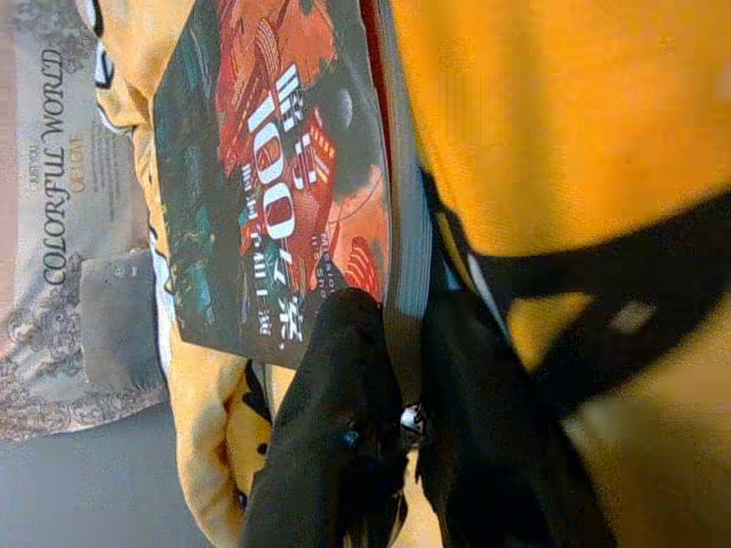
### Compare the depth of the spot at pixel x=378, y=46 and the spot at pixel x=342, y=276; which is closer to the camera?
The spot at pixel x=378, y=46

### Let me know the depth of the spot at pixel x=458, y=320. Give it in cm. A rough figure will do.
8 cm

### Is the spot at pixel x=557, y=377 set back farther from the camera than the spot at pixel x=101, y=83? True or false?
False

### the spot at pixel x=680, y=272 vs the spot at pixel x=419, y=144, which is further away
The spot at pixel x=419, y=144

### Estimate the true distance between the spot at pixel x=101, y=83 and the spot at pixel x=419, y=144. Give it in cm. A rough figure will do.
51 cm

